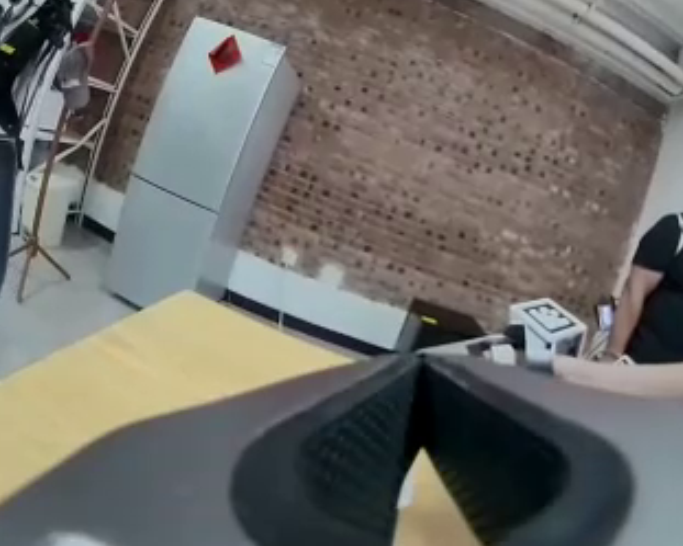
the grey cabinet z distance from camera (m) ... 1.48
